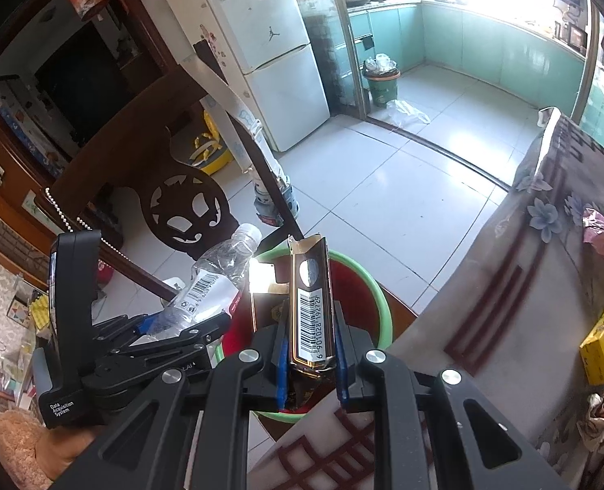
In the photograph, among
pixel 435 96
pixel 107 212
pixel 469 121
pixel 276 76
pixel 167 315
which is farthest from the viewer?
pixel 107 212

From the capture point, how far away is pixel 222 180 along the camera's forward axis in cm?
162.2

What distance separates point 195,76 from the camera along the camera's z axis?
321mm

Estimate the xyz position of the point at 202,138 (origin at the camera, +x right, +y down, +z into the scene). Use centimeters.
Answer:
(-74.0, -78.8, 163.2)

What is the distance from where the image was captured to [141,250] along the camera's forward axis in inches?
61.45

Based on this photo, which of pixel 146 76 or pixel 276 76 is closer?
pixel 276 76

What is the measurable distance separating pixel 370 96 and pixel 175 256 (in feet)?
5.677

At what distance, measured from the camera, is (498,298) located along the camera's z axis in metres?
0.181

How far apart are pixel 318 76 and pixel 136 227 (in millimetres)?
1775

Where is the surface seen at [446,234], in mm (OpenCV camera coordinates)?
(650, -49, 990)

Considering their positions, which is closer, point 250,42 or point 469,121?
point 250,42

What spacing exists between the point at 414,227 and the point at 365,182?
36.9cm

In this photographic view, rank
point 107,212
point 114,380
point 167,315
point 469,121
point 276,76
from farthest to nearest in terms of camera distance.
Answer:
point 107,212
point 469,121
point 276,76
point 167,315
point 114,380

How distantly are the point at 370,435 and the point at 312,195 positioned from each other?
1236 millimetres

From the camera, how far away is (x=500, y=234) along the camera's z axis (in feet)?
0.699

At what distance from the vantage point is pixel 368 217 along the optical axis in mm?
1153

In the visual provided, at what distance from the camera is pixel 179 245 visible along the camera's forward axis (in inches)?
18.96

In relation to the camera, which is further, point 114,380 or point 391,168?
point 391,168

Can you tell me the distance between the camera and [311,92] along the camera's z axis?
140.0cm

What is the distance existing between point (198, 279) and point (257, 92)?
1.322 meters

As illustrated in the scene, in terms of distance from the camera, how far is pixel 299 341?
93 mm

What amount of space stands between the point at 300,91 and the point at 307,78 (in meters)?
0.104

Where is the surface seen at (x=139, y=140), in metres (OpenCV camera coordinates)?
(-0.281, -0.180, 0.336)
